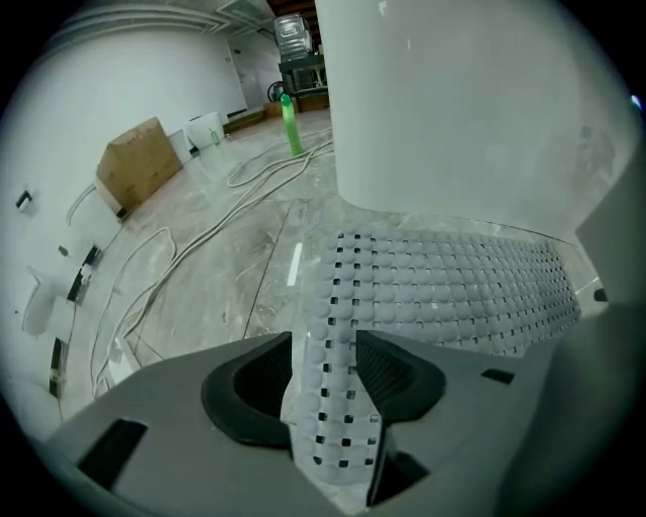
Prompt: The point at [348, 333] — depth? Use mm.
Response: 171 mm.

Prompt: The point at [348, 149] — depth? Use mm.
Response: 227 mm.

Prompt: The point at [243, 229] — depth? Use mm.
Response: 311 mm.

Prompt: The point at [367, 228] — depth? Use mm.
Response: 263 mm.

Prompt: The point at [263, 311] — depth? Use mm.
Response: 202 mm.

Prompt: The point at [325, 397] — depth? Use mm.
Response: 133 mm.

